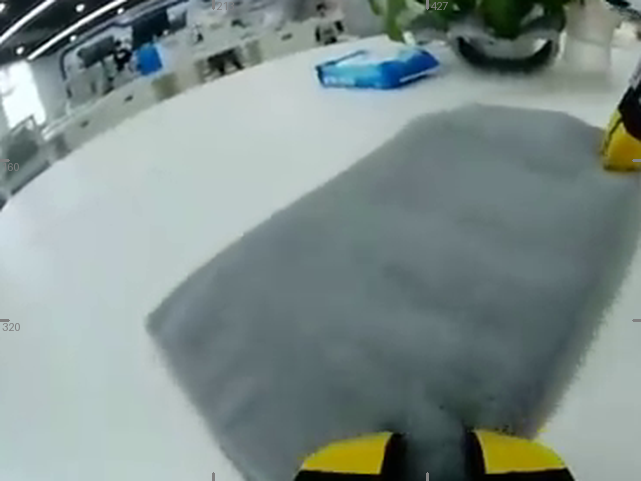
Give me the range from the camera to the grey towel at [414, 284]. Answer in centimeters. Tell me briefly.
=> Close to 16.5 cm.
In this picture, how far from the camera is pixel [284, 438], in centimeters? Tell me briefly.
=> 12.4 cm from the camera.
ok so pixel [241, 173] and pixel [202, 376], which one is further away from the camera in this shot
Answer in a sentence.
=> Pixel [241, 173] sits farther back.
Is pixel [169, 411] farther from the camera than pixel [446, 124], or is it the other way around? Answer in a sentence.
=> Pixel [446, 124] is the more distant one.
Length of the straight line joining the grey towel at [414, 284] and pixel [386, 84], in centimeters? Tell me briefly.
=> Straight line: 39.1 cm.
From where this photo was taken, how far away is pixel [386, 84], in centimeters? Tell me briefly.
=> About 47.4 cm.
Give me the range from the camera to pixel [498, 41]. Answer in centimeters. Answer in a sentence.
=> Pixel [498, 41] sits about 43.4 cm away.
